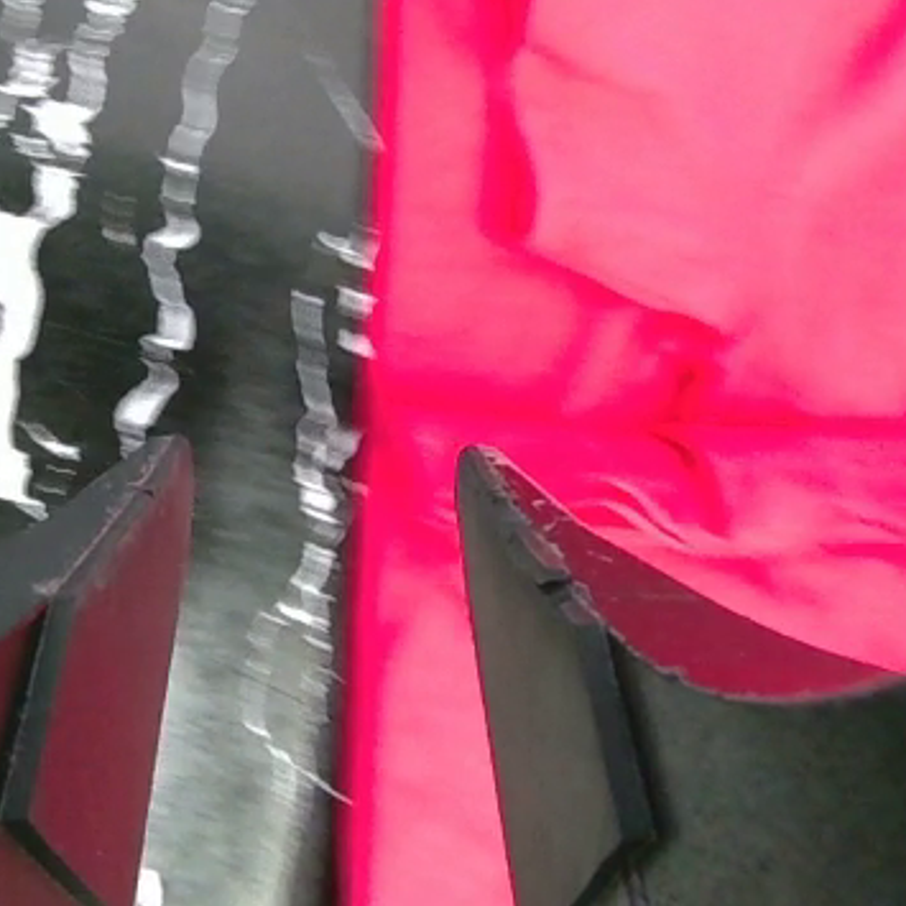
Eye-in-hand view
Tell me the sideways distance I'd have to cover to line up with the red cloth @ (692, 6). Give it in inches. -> 4.0 in to the right
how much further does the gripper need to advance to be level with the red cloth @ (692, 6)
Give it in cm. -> 17.6 cm
